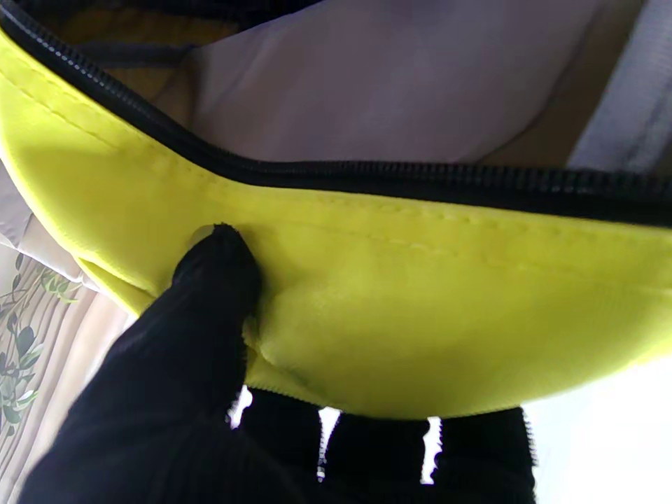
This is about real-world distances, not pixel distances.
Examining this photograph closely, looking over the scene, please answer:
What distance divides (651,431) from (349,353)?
54.8cm

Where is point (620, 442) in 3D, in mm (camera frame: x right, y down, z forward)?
(322, 218, 476)

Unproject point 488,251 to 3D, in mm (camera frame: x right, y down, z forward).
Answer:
(30, 0, 80)

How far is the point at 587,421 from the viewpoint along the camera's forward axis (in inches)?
19.10

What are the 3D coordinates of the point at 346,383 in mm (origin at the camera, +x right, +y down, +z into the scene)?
(2, 34, 100)

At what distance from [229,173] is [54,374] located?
2.247ft

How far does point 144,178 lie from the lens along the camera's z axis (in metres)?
0.105

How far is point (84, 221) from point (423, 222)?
0.098m

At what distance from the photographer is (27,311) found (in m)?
0.610

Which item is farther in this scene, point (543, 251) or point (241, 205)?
point (241, 205)

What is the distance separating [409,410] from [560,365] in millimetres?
35

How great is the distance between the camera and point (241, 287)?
3.37 inches

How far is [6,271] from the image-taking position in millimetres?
637

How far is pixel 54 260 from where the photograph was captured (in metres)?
0.629

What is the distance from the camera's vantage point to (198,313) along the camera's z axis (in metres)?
0.070

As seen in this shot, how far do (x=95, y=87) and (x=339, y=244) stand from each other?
3.14 inches

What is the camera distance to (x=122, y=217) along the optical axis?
108mm

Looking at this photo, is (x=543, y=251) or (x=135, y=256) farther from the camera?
(x=135, y=256)

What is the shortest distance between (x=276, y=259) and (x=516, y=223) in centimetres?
5.4

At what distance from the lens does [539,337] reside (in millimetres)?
81
